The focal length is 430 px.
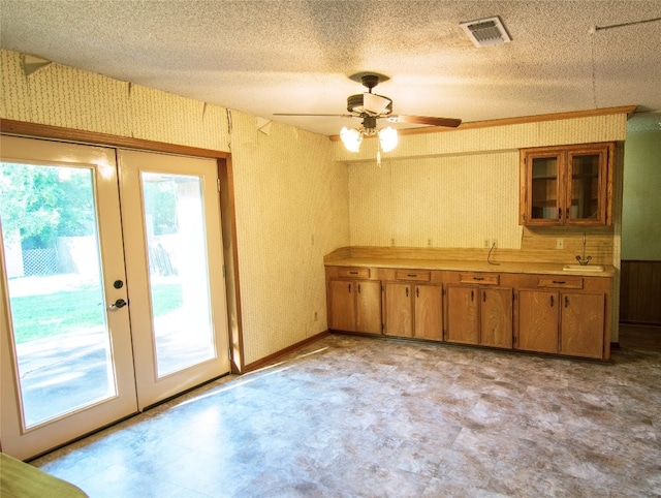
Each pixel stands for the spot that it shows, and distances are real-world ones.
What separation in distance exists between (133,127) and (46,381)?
1855mm

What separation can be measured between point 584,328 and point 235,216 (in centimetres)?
354

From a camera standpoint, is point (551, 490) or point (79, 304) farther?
point (79, 304)

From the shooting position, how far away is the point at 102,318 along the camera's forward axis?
311 centimetres

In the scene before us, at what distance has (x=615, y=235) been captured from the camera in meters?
4.53

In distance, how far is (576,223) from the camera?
14.5 ft

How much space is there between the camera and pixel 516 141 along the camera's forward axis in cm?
459

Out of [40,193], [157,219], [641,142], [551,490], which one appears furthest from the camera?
[641,142]

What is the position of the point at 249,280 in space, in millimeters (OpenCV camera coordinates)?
(-803, 312, 4238)

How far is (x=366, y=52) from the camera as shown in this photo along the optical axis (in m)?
2.52

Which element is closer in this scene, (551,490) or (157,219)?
(551,490)

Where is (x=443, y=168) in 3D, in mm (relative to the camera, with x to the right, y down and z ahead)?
(1406, -995, 5316)

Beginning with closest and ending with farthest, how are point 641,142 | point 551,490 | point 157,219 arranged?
point 551,490, point 157,219, point 641,142

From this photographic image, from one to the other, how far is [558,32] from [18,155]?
3.21 metres

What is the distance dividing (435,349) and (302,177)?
2479 mm

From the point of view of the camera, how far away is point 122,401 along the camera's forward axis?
324 centimetres

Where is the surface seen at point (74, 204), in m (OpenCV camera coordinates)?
(-1.75, -0.31, 2.93)

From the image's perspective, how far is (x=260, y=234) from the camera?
4.38 meters

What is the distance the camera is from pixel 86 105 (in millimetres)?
2863

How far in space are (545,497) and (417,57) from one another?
2587mm

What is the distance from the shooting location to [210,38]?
2.29m

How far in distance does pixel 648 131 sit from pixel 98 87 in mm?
6218
